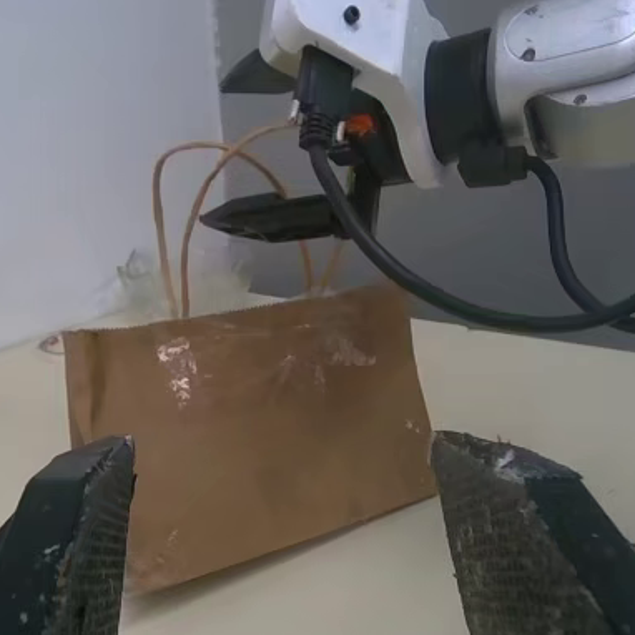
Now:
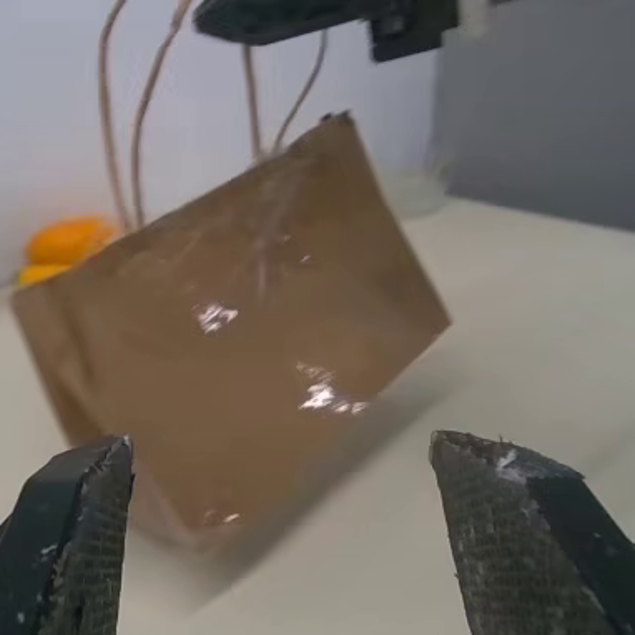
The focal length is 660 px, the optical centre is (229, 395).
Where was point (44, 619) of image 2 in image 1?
on the gripper
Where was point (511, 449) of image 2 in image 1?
on the gripper
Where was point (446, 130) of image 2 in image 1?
hidden
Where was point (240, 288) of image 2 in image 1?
moved
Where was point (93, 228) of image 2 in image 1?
out of view
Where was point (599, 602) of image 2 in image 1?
on the gripper
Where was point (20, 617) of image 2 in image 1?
on the gripper
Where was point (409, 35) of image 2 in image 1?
moved
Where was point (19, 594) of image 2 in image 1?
on the gripper
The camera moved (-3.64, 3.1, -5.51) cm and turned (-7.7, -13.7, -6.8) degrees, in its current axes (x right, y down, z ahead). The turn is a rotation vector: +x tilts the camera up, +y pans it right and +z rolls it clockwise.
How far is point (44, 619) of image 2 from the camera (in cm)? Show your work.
Match in image 1: it moves with the camera, so can't triangulate
Depth by eye ≈ 6.2 cm
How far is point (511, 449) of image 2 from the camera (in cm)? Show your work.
Match in image 1: it moves with the camera, so can't triangulate
Depth by eye ≈ 8.6 cm
